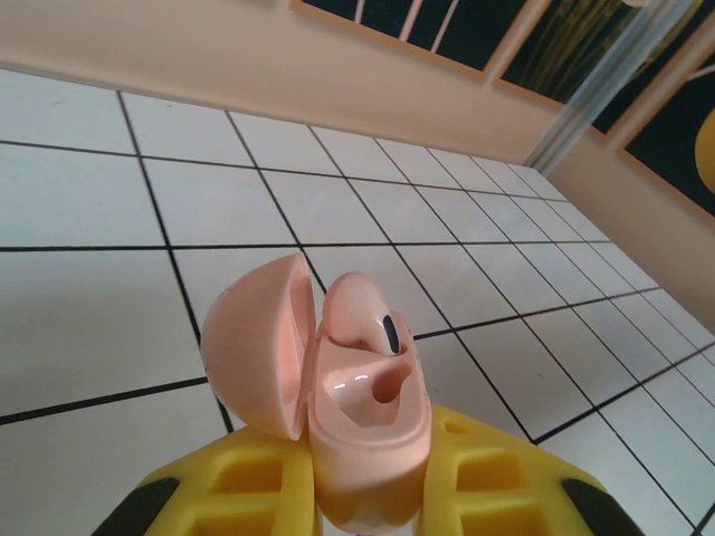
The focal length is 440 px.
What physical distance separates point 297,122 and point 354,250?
246 millimetres

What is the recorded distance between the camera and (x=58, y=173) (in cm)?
29.1

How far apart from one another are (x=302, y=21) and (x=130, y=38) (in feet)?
0.561

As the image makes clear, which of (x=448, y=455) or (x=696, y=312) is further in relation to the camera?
(x=696, y=312)

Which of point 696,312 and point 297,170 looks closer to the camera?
point 297,170

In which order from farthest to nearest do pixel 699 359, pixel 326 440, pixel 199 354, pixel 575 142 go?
pixel 575 142, pixel 699 359, pixel 199 354, pixel 326 440

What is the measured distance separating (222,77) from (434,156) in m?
0.301

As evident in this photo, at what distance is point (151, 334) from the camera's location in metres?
0.239

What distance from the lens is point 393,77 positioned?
22.56 inches

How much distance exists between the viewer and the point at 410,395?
0.076 meters

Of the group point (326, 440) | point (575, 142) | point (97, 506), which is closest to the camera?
point (326, 440)

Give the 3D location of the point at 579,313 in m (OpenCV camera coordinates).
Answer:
(0.245, 0.047, 0.482)

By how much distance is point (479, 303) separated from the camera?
407 mm

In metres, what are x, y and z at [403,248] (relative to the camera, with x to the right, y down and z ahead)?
(0.045, -0.021, 0.416)

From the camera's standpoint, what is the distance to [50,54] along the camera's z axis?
385mm

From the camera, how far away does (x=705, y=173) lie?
67.7cm

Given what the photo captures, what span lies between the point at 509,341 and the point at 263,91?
0.376 meters

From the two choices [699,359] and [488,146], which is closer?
[699,359]

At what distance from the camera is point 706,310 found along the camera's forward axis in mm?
676

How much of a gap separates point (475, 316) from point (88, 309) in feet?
0.961

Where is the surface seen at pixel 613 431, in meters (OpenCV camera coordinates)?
(0.214, 0.133, 0.362)

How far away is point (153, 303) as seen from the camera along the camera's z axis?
9.96 inches

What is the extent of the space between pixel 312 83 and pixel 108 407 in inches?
17.06
